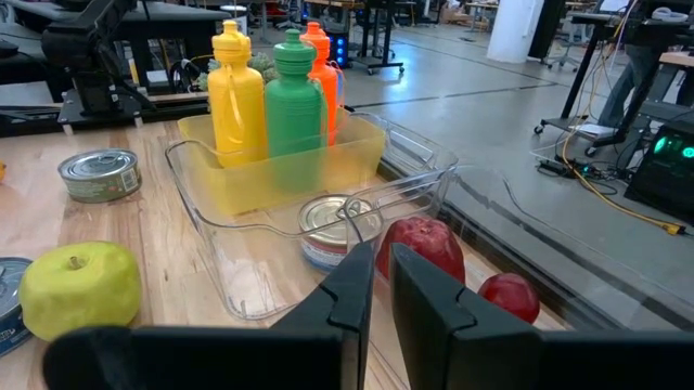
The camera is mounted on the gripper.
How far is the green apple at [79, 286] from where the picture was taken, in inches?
10 in
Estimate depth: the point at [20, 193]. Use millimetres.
439 mm
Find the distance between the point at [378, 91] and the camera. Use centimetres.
413 cm
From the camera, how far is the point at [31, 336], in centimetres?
27 cm
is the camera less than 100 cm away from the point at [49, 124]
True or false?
true
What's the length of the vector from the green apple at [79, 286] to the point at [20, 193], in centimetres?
31 cm
